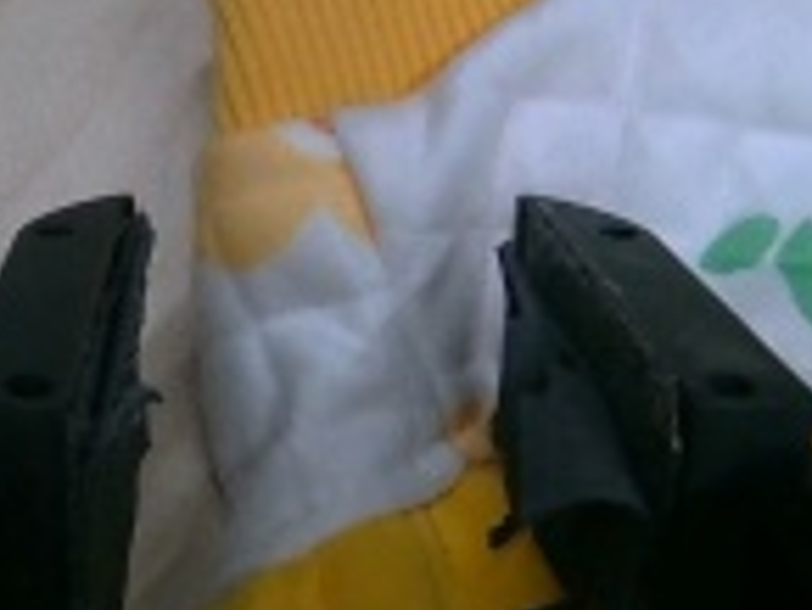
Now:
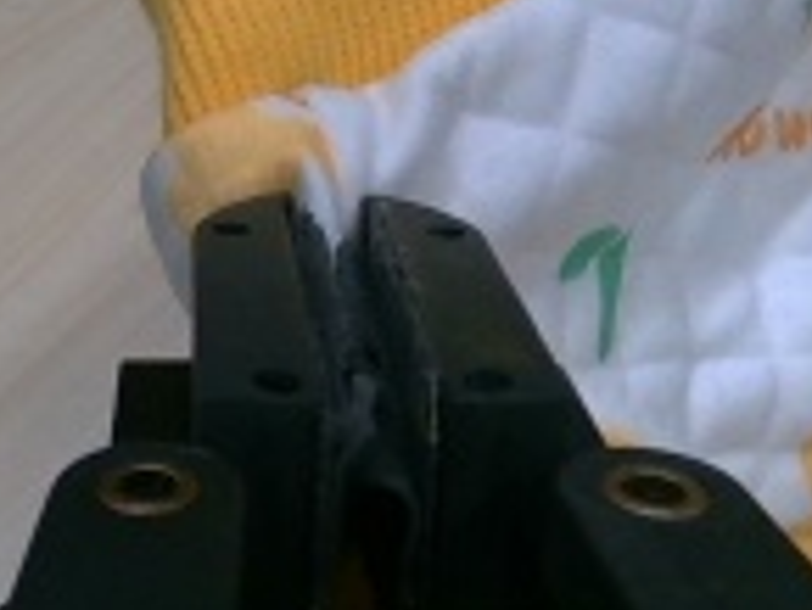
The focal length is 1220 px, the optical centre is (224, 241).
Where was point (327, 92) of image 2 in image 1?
moved
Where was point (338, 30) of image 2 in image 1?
moved
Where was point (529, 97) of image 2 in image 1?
moved
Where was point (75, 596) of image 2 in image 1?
on the gripper
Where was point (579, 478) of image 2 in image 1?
on the gripper
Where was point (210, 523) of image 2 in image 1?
on the gripper
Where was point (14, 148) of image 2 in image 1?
out of view
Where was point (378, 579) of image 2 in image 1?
on the gripper
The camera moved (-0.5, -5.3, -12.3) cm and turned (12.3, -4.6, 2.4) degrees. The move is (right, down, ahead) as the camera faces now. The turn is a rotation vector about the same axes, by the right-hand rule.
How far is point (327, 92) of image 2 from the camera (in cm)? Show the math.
Match in image 1: it moved, so can't triangulate
Estimated depth ≈ 11.3 cm
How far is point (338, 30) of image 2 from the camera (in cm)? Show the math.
Match in image 1: it moved, so can't triangulate
Estimated depth ≈ 11.4 cm
